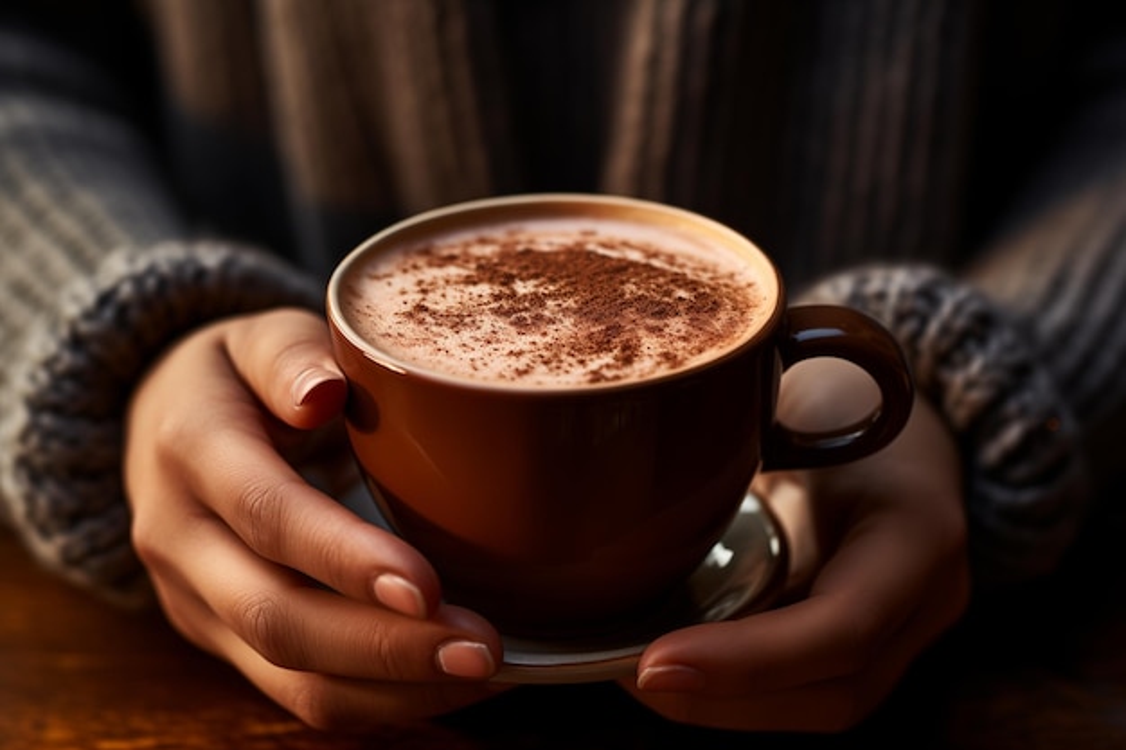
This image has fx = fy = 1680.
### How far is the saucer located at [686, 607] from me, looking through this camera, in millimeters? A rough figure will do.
Somewhere near 399 mm.

